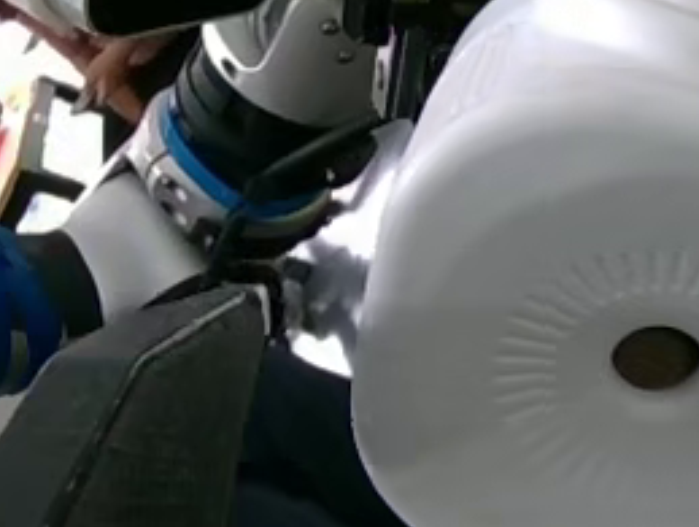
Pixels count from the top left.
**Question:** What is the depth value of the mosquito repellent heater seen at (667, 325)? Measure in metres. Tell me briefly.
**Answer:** It's about 0.091 m away.

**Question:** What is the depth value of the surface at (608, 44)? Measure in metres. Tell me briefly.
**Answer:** It's about 0.084 m away.

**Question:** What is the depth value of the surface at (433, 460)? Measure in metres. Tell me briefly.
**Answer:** It's about 0.106 m away.

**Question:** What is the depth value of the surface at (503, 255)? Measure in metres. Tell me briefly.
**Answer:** It's about 0.090 m away.

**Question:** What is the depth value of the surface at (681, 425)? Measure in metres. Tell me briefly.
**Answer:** It's about 0.098 m away.

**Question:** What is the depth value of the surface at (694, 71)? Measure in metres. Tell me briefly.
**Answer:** It's about 0.079 m away.

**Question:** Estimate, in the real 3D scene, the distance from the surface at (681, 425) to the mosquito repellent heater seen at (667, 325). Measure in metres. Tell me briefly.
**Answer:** That's roughly 0.012 m.

